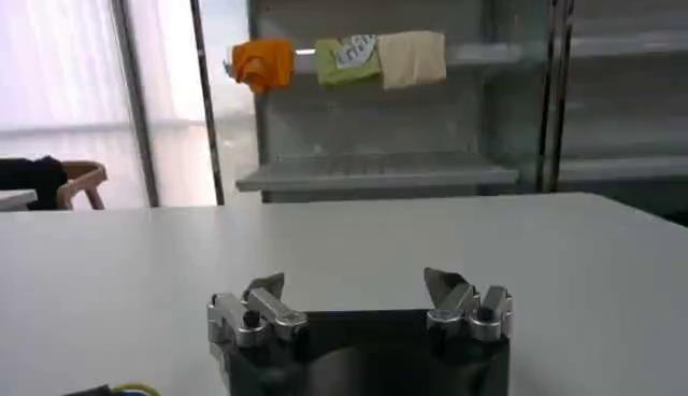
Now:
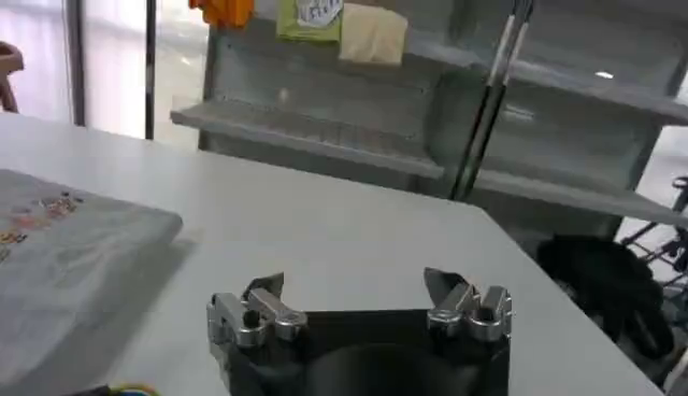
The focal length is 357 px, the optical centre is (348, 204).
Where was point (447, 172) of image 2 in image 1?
[523, 174]
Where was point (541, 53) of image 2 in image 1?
[589, 28]
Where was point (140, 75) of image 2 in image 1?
[204, 159]
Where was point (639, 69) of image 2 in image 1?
out of view
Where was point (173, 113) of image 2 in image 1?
[238, 183]
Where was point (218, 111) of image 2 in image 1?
[276, 170]
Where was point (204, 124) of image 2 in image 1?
[266, 185]
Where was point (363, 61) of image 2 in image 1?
[409, 85]
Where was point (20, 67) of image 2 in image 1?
[105, 177]
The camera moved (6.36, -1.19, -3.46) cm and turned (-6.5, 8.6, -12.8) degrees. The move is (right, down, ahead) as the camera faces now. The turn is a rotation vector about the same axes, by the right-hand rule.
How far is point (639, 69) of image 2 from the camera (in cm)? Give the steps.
Same point in image 1: out of view, so can't triangulate
Depth ≈ 139.2 cm
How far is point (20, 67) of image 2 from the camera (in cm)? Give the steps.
Same point in image 1: (105, 177)
Lens distortion: small
With the camera's turn undone = (105, 177) rotated by (6.5, -8.6, 12.8) degrees = (29, 61)
Shift in x = 29 - 20 = 9 px, too small to triangulate
Depth ≈ 142.1 cm
